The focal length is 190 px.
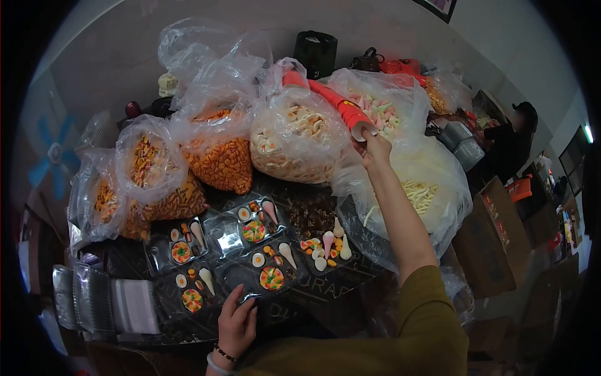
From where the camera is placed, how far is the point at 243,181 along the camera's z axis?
1.682ft

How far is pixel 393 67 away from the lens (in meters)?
0.933

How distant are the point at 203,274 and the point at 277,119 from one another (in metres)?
0.402

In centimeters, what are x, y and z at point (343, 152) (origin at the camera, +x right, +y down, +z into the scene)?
(11.2, -10.8, 53.1)

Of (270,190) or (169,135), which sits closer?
(169,135)

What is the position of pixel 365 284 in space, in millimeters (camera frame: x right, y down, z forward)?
(269, 411, 738)

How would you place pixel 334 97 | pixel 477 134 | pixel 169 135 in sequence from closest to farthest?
pixel 169 135, pixel 334 97, pixel 477 134

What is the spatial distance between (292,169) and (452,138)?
81.6 centimetres

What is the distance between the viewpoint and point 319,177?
0.543 m

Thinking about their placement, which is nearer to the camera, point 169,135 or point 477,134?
point 169,135

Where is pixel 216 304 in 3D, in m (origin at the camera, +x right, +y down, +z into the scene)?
(-0.203, 0.261, 0.352)

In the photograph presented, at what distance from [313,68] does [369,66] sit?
433 mm

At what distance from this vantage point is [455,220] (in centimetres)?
48.1

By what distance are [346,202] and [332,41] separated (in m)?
0.721

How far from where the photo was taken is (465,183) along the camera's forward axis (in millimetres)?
491

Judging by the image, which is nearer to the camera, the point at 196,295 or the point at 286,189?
the point at 196,295

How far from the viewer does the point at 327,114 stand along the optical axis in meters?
0.471

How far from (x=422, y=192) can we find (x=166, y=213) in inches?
27.72

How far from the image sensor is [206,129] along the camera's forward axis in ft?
1.069

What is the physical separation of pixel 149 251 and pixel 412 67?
1.606 metres

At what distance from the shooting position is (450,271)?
26.01 inches

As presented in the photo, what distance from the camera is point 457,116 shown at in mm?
952

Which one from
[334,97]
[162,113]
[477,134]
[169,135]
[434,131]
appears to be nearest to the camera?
[169,135]
